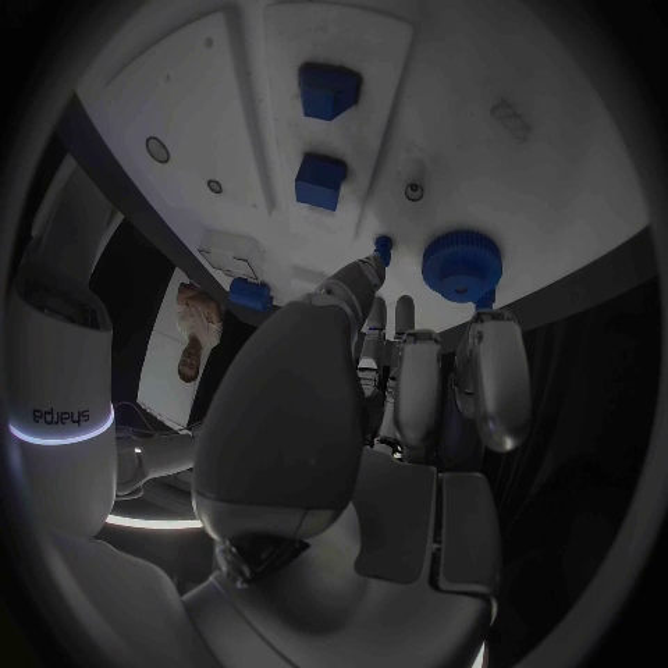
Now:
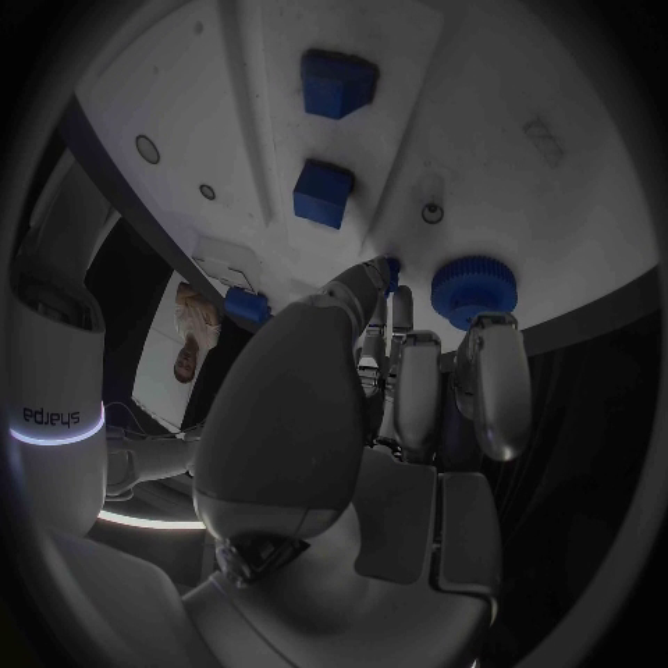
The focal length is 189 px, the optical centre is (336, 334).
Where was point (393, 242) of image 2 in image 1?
[384, 222]
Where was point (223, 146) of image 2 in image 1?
[230, 145]
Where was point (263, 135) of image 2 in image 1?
[266, 134]
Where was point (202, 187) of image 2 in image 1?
[210, 182]
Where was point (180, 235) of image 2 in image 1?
[185, 231]
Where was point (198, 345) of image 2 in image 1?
[201, 344]
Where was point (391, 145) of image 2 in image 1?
[376, 137]
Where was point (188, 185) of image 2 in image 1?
[196, 181]
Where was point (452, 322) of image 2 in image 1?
[443, 294]
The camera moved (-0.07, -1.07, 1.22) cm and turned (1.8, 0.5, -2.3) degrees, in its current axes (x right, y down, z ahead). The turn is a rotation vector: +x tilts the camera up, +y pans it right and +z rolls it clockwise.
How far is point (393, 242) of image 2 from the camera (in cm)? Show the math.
In image 1: (384, 222)
Lens distortion: too large to triangulate
Depth ≈ 10.6 cm
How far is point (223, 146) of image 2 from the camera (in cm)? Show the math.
In image 1: (230, 145)
Lens distortion: too large to triangulate
Depth ≈ 6.6 cm
